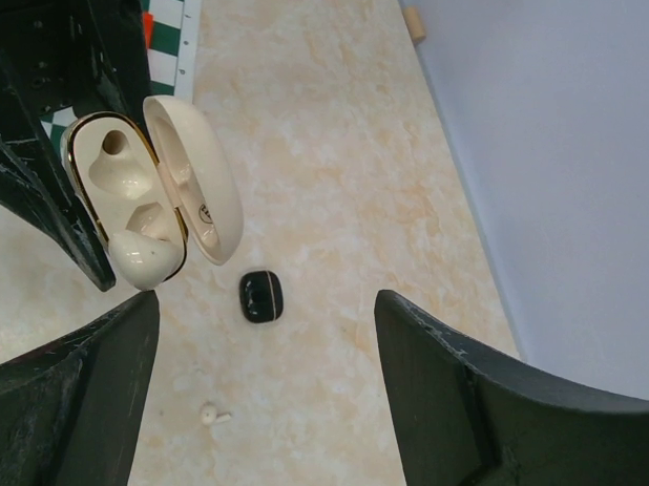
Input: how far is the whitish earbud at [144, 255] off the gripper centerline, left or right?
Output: Approximately 3.5 centimeters to the left.
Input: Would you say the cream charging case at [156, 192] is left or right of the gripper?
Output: The cream charging case? left.
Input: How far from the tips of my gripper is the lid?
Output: My estimate: 5.1 centimeters.
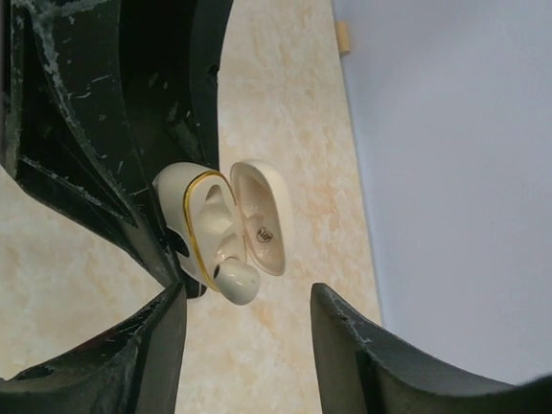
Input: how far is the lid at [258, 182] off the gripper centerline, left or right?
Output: Approximately 0.3 centimeters to the right.
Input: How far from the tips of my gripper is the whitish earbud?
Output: My estimate: 1.1 centimeters.
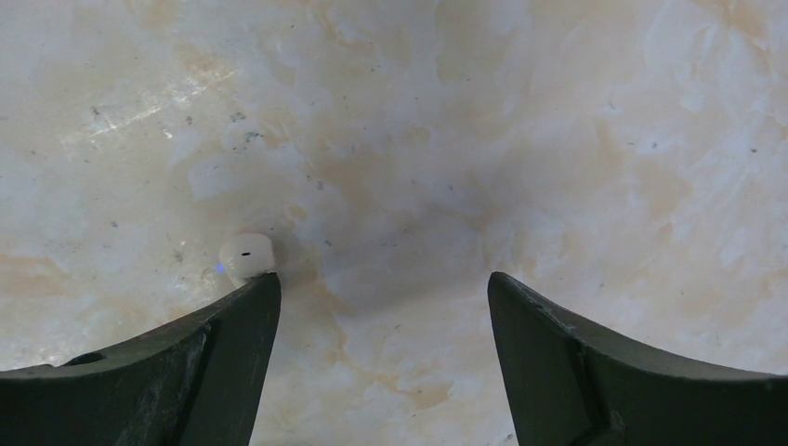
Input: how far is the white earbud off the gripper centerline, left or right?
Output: Approximately 4.9 centimeters to the left.
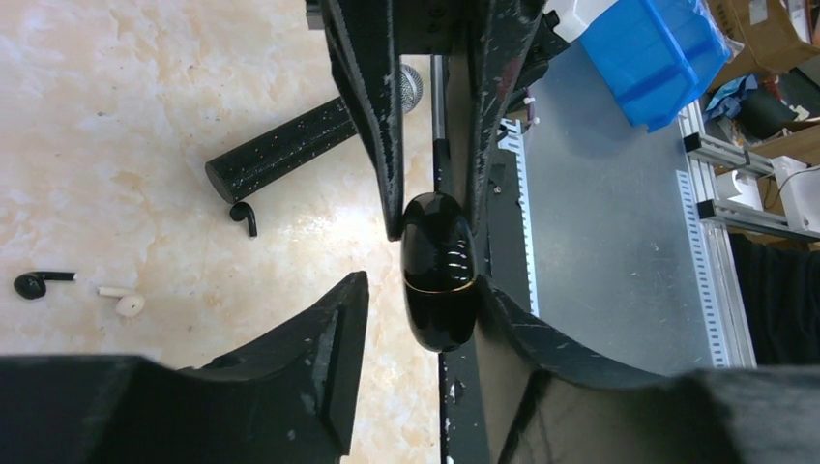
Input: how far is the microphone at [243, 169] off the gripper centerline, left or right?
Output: Approximately 14.0 centimeters to the left.
